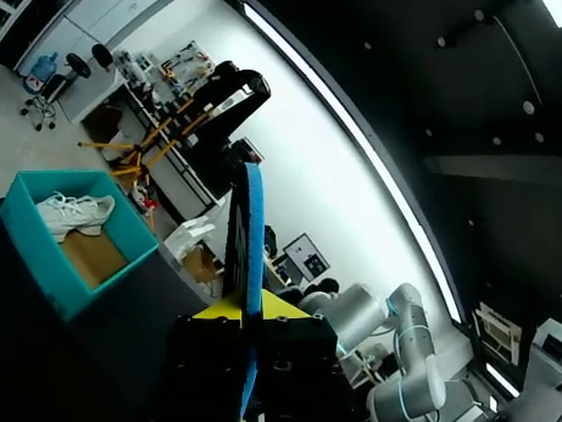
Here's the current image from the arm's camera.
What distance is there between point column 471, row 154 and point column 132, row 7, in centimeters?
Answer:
388.4
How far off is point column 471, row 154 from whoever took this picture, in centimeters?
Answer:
194.5
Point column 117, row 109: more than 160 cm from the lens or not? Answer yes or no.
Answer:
Yes.
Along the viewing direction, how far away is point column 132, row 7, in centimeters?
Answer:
183.2
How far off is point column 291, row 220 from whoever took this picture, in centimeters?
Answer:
326.6
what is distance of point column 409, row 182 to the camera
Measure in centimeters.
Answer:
298.6
